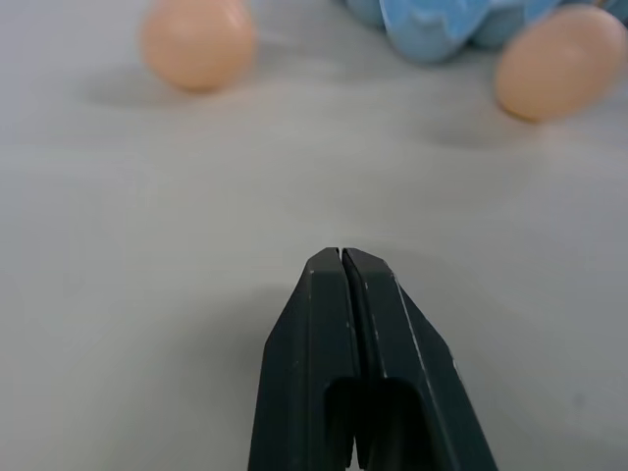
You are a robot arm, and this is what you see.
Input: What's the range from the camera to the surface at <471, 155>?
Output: Approx. 150 mm
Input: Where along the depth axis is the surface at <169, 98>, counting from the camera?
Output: Approx. 172 mm
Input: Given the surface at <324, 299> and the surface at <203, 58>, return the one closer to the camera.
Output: The surface at <324, 299>
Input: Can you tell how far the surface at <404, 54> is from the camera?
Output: Approx. 191 mm
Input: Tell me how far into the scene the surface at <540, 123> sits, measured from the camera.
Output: Approx. 167 mm
